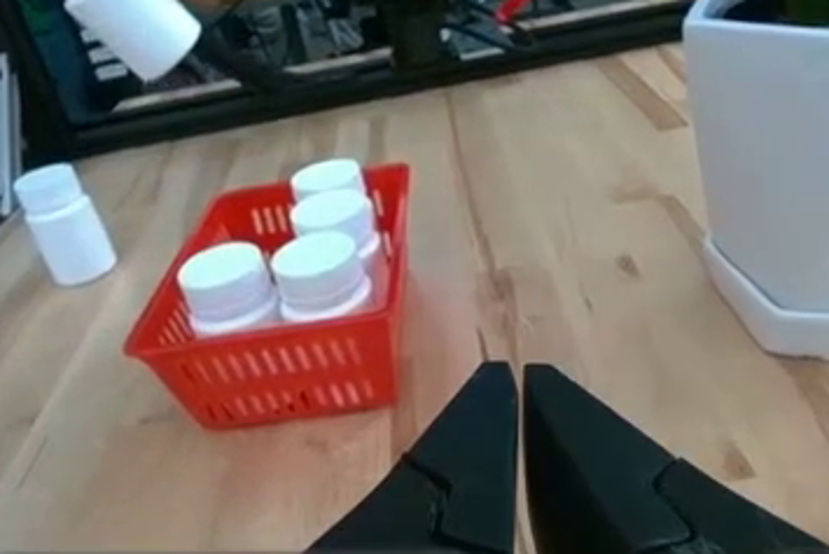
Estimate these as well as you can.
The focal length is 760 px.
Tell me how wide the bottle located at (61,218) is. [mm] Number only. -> 41
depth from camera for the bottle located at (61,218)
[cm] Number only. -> 47.3
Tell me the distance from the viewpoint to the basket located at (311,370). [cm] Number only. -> 31.6
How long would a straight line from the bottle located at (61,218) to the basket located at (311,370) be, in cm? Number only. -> 25.6
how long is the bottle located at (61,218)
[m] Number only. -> 0.076
